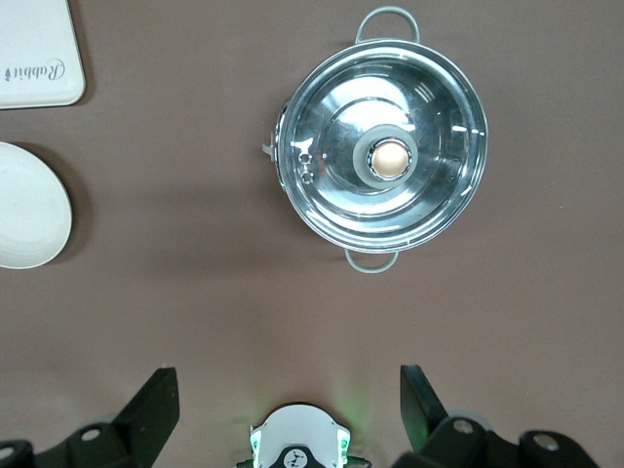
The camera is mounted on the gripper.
the pot est. width (inches): 9.5
the plate seen at 35,209 distance from lens (inches): 23.1
